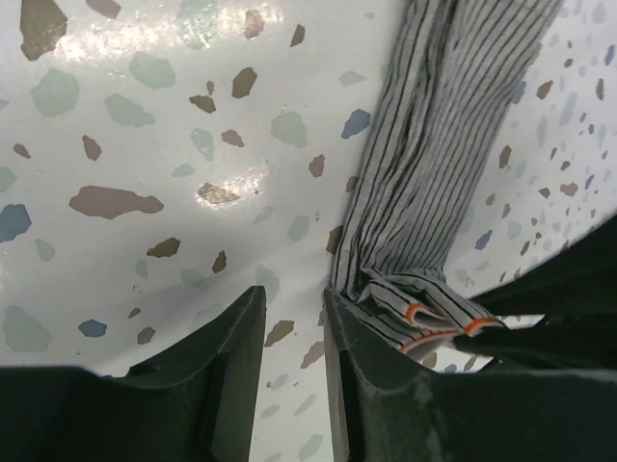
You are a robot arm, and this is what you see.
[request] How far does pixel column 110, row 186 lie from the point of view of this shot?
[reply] 138 millimetres
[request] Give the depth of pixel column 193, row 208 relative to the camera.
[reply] 157 millimetres
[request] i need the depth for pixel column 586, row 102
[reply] 298 millimetres
